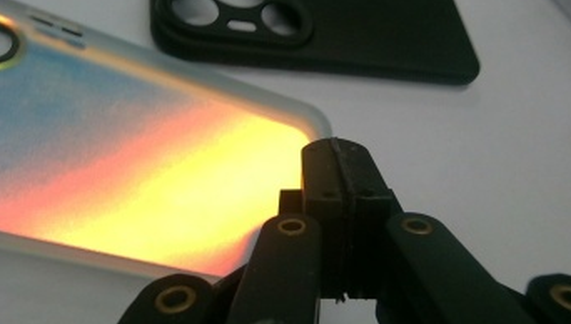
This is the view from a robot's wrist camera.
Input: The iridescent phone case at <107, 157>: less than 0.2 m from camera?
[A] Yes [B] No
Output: A
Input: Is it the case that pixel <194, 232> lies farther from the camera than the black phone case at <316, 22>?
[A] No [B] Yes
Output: A
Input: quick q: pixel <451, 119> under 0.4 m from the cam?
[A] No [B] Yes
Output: B
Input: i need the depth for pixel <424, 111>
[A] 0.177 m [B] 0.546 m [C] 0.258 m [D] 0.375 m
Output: A
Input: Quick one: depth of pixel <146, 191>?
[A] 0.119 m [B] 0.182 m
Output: A
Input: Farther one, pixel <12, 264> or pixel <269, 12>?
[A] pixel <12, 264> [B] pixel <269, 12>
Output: B
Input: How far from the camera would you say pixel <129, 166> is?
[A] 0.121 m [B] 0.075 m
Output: A
